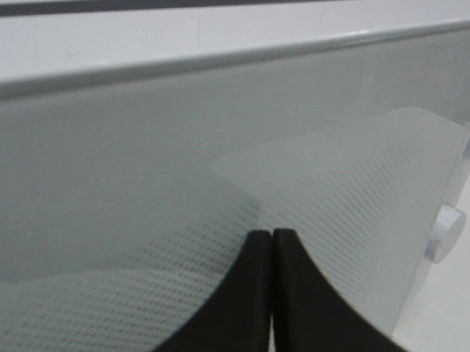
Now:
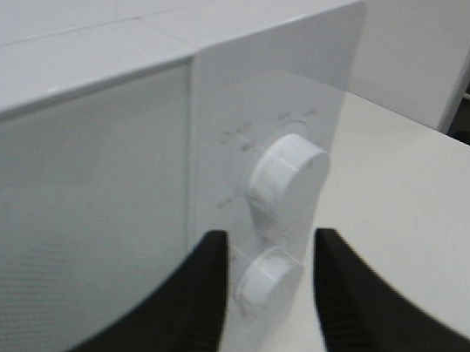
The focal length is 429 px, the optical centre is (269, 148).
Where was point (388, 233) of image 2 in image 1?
out of view
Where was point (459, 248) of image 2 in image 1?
out of view
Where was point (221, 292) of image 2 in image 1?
on the gripper
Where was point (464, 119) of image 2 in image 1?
out of view
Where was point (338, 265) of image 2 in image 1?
on the gripper
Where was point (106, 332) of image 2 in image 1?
on the gripper
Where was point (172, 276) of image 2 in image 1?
on the gripper
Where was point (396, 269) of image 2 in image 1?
out of view
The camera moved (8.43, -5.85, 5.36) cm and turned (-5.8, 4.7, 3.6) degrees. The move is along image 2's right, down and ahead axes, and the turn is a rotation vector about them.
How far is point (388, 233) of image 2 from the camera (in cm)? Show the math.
Match in image 1: out of view, so can't triangulate
Depth by eye ~ 42.8 cm
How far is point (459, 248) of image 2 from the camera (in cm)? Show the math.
Match in image 1: out of view, so can't triangulate
Depth by eye ~ 42.0 cm
